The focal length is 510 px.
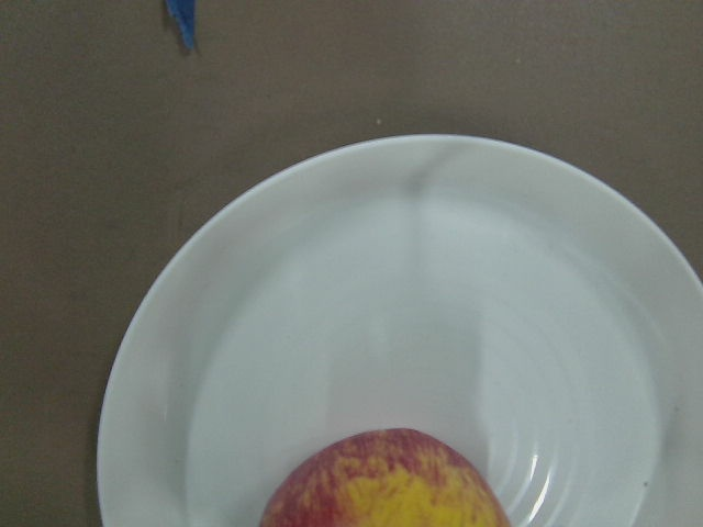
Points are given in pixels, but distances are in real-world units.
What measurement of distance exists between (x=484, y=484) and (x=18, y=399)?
13.7 cm

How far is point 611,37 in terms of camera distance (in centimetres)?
16.0

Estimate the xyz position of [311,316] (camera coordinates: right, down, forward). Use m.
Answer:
(-0.012, 0.015, 0.153)

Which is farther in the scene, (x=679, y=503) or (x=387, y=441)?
(x=679, y=503)

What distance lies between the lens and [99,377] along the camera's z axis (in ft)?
0.51

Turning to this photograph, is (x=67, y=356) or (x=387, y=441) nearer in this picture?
(x=387, y=441)

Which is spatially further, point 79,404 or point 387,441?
point 79,404

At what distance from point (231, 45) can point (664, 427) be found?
17.7 centimetres

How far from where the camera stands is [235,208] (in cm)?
13.7

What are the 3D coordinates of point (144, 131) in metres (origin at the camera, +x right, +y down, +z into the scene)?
(-0.062, -0.040, 0.152)

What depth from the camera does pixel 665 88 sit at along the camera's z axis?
16.2cm

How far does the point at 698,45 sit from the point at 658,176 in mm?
44

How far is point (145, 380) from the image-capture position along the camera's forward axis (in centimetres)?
14.1

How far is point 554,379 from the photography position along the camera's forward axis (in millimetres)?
159

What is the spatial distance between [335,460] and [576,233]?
0.10 m

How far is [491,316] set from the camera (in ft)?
0.52

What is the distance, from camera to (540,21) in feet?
0.52

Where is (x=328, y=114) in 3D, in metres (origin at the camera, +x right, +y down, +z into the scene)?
(-0.007, -0.046, 0.156)

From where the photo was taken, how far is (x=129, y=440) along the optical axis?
0.14 m

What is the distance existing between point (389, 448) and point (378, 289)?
4.8 centimetres

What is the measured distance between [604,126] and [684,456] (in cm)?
10.6
